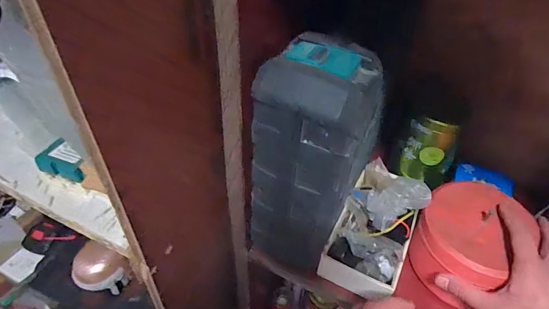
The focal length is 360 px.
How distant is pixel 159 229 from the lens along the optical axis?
0.326m

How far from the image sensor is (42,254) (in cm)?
69.1

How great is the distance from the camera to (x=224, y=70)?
0.275 m

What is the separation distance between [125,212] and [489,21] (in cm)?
46.5

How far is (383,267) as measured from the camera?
38.7cm

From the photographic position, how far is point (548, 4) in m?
0.400

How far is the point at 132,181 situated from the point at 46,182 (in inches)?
5.39

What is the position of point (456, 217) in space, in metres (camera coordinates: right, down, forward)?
(0.202, 0.070, 0.389)

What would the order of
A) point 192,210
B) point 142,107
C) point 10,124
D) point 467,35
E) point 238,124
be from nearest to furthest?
point 142,107, point 238,124, point 192,210, point 10,124, point 467,35

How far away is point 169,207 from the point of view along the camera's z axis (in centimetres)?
32.6

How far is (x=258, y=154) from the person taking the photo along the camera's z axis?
332mm

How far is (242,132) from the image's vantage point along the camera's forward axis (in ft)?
1.037

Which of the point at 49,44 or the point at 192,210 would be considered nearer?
the point at 49,44

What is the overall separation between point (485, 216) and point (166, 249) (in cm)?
33.6

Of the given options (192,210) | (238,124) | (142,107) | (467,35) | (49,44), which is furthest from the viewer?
(467,35)

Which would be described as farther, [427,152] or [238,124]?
[427,152]

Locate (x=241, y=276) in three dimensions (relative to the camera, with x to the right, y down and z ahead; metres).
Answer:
(-0.041, 0.158, 0.482)

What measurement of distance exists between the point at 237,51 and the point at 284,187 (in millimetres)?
124

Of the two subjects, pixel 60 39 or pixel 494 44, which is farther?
pixel 494 44

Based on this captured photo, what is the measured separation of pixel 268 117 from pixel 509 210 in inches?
11.84

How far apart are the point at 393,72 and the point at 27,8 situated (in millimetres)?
438

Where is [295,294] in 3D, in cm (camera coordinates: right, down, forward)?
(4.0, 25.9, 68.0)

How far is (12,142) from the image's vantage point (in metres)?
0.396
